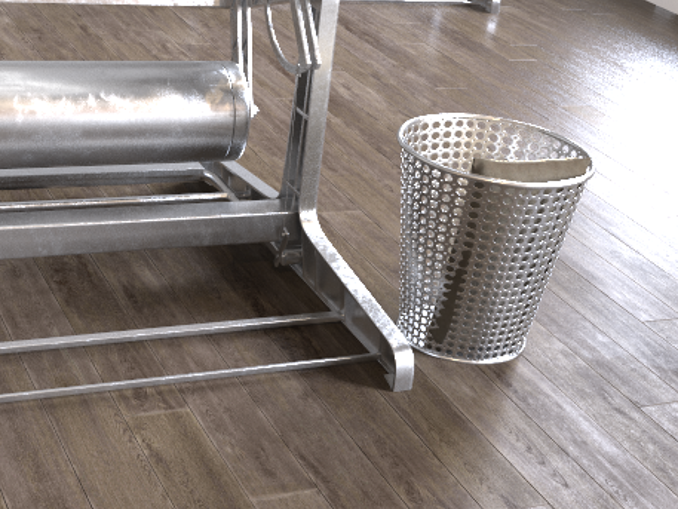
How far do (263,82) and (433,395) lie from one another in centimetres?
172

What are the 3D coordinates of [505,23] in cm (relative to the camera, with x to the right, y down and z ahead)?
(61, -84, 481)

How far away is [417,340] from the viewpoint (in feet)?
7.77

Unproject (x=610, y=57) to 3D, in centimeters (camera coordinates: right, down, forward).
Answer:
(94, -68, 456)

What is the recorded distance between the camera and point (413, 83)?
155 inches

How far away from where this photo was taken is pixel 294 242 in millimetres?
2627

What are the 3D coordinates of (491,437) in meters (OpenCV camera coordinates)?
(0.25, 0.30, 2.13)

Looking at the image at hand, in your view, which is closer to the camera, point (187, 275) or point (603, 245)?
point (187, 275)

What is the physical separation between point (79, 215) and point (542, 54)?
246 centimetres

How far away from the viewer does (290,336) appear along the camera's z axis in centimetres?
236

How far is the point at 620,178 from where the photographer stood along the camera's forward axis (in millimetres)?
3397

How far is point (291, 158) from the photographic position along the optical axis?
2562 millimetres

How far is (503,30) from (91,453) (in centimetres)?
312

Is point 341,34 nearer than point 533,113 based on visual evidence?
No

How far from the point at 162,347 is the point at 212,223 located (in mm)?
310

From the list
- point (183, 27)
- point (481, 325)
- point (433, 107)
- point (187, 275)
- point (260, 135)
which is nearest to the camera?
point (481, 325)

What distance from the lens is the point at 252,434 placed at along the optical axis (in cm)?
204

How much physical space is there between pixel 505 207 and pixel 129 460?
2.42 ft

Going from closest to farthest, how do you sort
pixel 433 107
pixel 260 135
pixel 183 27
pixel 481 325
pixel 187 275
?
pixel 481 325
pixel 187 275
pixel 260 135
pixel 433 107
pixel 183 27

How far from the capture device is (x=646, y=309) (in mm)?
2667

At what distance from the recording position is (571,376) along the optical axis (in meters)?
2.36

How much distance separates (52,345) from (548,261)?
2.84 feet

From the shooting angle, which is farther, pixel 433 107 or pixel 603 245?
pixel 433 107
